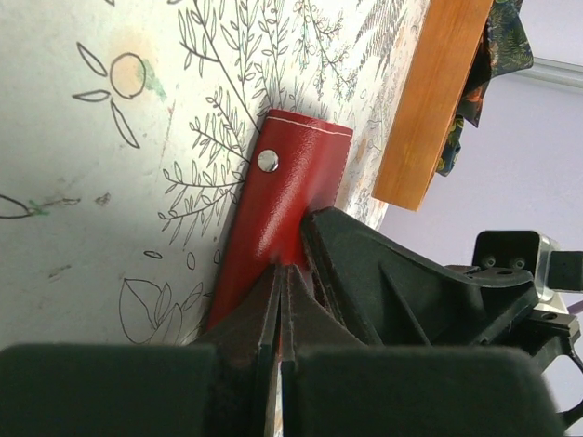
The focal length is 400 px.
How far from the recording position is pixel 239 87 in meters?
0.106

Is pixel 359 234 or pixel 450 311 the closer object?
pixel 359 234

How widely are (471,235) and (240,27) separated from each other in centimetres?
62.9

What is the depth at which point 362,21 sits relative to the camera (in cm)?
18.6

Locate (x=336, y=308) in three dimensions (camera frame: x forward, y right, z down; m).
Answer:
(0.149, 0.017, 0.034)

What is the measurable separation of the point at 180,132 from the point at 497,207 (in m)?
0.667

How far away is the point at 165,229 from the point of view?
96mm

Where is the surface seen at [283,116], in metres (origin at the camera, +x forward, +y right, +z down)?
(0.126, -0.003, -0.032)

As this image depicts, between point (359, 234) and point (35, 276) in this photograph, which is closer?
point (35, 276)

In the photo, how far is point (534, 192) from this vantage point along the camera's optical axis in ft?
2.128

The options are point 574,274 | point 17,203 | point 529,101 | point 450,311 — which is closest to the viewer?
point 17,203

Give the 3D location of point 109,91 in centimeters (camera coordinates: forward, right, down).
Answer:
(6.8, -3.1, -2.2)

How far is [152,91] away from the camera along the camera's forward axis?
77mm

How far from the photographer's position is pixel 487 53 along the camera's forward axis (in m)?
0.358

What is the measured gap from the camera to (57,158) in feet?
0.205

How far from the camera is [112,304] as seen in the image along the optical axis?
88 millimetres

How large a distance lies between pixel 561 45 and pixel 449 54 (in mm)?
469

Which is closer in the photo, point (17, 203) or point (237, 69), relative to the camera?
point (17, 203)

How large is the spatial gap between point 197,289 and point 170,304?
1.3 cm

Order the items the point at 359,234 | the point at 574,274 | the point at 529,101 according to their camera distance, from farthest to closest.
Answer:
the point at 529,101
the point at 574,274
the point at 359,234

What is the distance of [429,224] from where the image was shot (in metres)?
0.661

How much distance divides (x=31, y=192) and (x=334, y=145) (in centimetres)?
10.7

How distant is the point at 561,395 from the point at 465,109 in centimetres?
42.3
